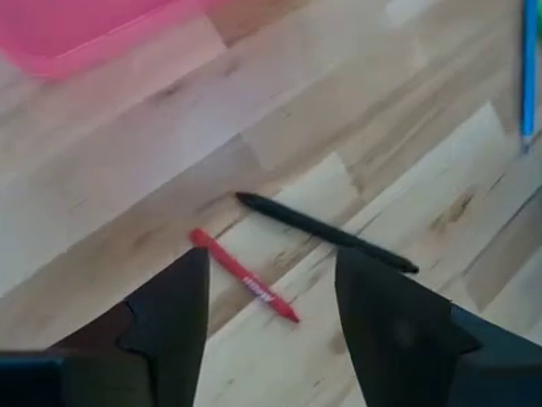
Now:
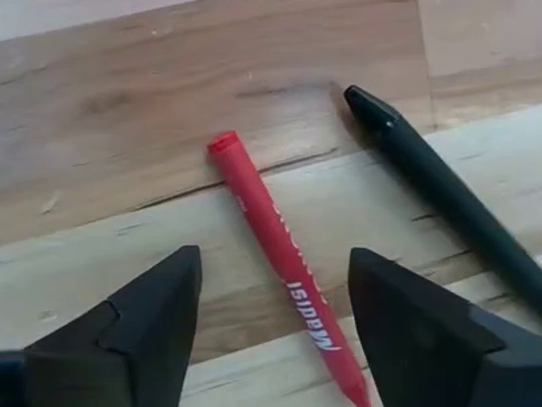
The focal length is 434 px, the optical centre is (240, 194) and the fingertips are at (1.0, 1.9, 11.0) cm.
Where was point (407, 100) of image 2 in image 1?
[261, 186]
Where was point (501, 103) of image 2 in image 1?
[298, 172]
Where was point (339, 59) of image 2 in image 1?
[227, 183]
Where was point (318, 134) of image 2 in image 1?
[230, 214]
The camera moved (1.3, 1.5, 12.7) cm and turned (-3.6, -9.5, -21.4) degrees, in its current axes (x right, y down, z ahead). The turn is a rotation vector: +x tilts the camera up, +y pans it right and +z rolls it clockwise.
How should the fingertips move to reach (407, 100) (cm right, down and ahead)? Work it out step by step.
Match in image 1: (261, 186)
Lens distortion: small
With the camera's turn undone = (261, 186) rotated by (3.6, 9.5, 21.4) degrees = (340, 181)
Shift in y = 181 - 100 = 81 px
Pixels from centre = 181 - 194 = -13 px
Depth = (focal length · move down - pixels from centre · move ahead) / shift = (434 · 1.5 - (-13) · 12.7) / 81 = (651 - (-165.1)) / 81 = 816.1 / 81 = 10.1 cm
Right of the camera = (x - centre x) · depth / focal length = (407 - 240) · 10.1 / 434 = 3.9 cm
Down from the camera = (y - centre y) · depth / focal length = (100 - 194) · 10.1 / 434 = -2.2 cm
Offset = (right, down, depth) - fingertips = (3.9, -2.2, 10.1) - (1.0, 1.9, 11.0) = (2.9, -4.1, -0.9) cm
If I closed now, would that point be between the fingertips? no
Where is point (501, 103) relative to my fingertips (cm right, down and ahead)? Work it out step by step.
Match in image 1: (298, 172)
Lens distortion: small
With the camera's turn undone = (298, 172) rotated by (3.6, 9.5, 21.4) degrees = (382, 181)
Shift in x = 382 - 501 = -119 px
Pixels from centre = 382 - 240 = 142 px
Depth = (focal length · move right - pixels from centre · move ahead) / shift = (434 · 1.3 - 142 · 12.7) / (-119) = (564.2 - 1803.4) / (-119) = -1239.2 / (-119) = 10.4 cm
Right of the camera = (x - centre x) · depth / focal length = (501 - 240) · 10.4 / 434 = 6.3 cm
Down from the camera = (y - centre y) · depth / focal length = (103 - 194) · 10.4 / 434 = -2.2 cm
Offset = (right, down, depth) - fingertips = (6.3, -2.2, 10.4) - (1.0, 1.9, 11.0) = (5.3, -4.1, -0.6) cm
If I closed now, would that point be between the fingertips? no
